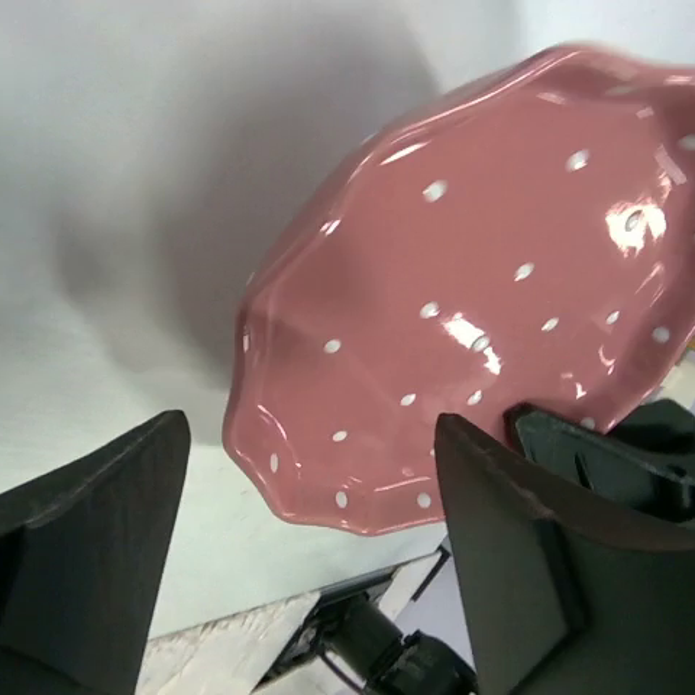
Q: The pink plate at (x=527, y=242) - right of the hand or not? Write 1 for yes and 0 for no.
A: 1
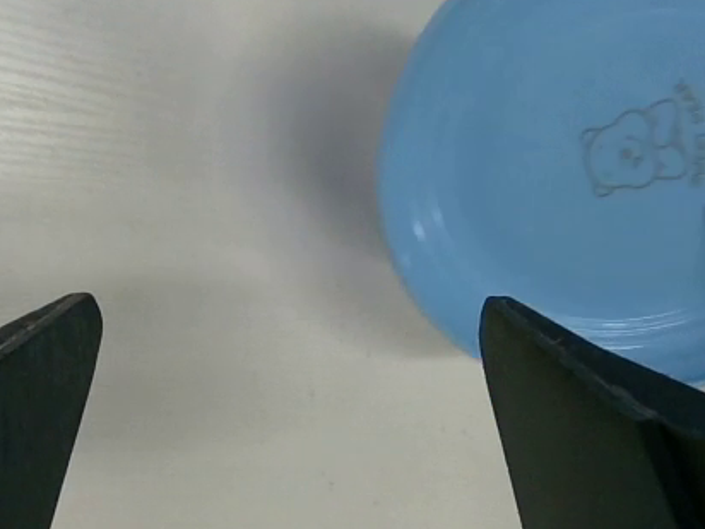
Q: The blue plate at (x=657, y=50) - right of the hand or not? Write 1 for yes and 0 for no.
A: 1
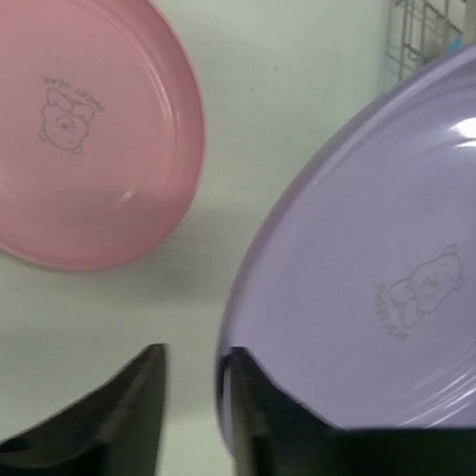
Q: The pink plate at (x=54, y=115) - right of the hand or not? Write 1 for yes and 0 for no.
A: 0
